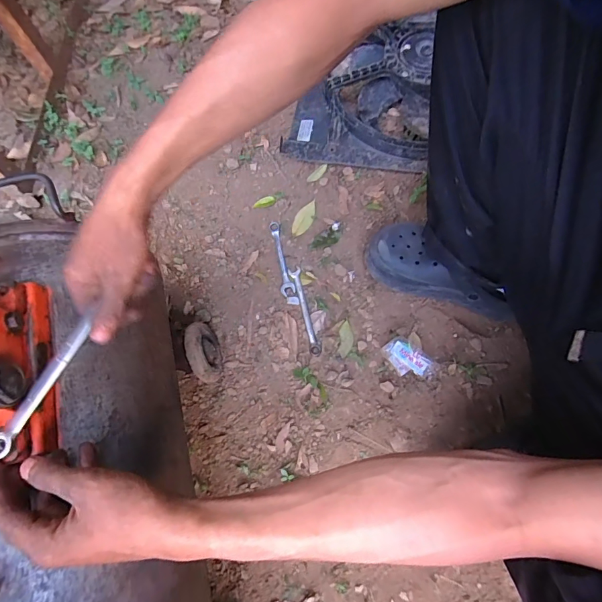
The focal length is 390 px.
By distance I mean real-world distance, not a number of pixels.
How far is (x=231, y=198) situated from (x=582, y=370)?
62.7cm

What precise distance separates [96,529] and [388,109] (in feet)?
2.692

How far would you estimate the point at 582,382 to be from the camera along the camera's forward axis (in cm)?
34.7

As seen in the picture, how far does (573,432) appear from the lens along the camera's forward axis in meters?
0.330

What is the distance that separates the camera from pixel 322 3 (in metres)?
0.299

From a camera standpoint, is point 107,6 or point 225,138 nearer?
point 225,138

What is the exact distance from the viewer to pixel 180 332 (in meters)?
0.683

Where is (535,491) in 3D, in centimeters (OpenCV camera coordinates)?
(15.3, 12.4, 25.3)

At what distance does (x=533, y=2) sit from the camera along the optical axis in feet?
0.821

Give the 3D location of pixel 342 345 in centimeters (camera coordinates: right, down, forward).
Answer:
(6.9, 7.5, 64.8)

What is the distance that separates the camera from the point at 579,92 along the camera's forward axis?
286 millimetres

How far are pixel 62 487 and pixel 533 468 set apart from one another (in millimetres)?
330

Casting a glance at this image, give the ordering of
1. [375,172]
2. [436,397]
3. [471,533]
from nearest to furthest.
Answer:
[471,533] → [436,397] → [375,172]

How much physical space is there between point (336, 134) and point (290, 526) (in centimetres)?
70.3

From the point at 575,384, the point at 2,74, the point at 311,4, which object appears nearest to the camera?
the point at 311,4

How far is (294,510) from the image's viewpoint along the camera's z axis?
0.921 ft

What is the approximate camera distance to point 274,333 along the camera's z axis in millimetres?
664

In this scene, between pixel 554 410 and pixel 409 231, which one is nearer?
pixel 554 410

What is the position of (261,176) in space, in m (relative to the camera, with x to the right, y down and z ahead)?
(-0.077, -0.244, 0.778)

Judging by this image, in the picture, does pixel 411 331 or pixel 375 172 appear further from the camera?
pixel 375 172

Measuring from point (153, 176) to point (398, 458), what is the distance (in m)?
0.299

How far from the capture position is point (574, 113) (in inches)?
11.68

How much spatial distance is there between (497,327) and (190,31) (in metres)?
0.902
